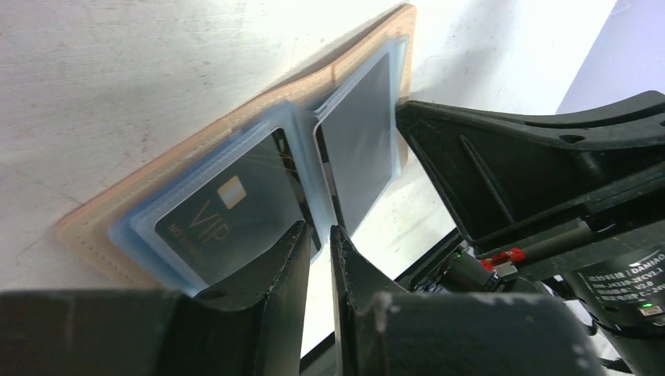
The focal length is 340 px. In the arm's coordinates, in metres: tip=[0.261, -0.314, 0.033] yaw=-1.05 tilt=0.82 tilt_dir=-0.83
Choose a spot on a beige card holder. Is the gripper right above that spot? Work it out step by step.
Beige card holder: at (86, 222)
Where the gripper would land: (300, 216)
Error right in the picture ≈ -0.070 m
Error up in the picture ≈ 0.039 m
Picture right, in the arm's axes = (cos(yaw), sin(yaw)) = (cos(-1.05), sin(-1.05)) = (0.498, -0.867)
Picture up, in the arm's axes = (-sin(yaw), cos(yaw)) = (0.867, 0.498)
Move = error right * picture right + error up * picture up = -0.070 * (0.498, -0.867) + 0.039 * (0.867, 0.498) = (-0.001, 0.080) m
Target = tip + move = (0.261, -0.314) + (-0.001, 0.080) = (0.260, -0.234) m
Distance to move = sqrt((-0.001)^2 + 0.080^2) = 0.080 m
Lined up (within 0.02 m)? 0.080 >= 0.02, so no
